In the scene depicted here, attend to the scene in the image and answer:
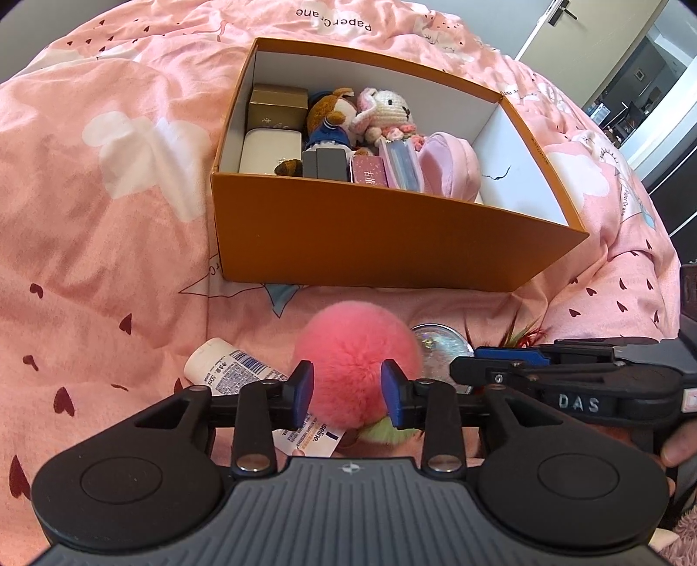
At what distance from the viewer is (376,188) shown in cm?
17.1

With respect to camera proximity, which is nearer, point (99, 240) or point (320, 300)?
point (99, 240)

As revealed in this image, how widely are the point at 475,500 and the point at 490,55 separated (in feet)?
4.04

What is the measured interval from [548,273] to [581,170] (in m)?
0.15

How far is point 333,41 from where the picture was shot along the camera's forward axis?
49.8 centimetres

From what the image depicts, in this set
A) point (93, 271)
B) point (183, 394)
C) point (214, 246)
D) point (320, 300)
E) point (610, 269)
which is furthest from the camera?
point (610, 269)

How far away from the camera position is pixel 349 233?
20.7 cm

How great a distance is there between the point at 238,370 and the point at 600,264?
1.278 feet

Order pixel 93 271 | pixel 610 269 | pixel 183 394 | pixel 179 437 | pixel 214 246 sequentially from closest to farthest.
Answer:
pixel 179 437 → pixel 183 394 → pixel 93 271 → pixel 214 246 → pixel 610 269

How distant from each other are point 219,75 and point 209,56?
46mm

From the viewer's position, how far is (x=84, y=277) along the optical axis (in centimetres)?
15.1

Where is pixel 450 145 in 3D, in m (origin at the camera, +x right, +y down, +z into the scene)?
(0.072, -0.105, 0.209)

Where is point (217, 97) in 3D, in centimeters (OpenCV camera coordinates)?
(-13.1, -19.1, 26.0)

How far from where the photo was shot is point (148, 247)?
0.19 m

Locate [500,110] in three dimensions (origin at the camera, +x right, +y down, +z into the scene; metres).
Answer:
(0.186, -0.223, 0.326)

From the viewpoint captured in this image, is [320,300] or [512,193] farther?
[512,193]

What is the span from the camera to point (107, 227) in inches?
6.67

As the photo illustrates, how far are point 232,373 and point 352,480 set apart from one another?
16.1cm

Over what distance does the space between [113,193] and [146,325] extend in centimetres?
9.9

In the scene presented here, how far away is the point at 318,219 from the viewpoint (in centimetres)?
19.1

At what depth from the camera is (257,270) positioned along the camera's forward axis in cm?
23.7

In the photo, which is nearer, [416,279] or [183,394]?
[183,394]

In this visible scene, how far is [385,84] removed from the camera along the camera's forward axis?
307mm
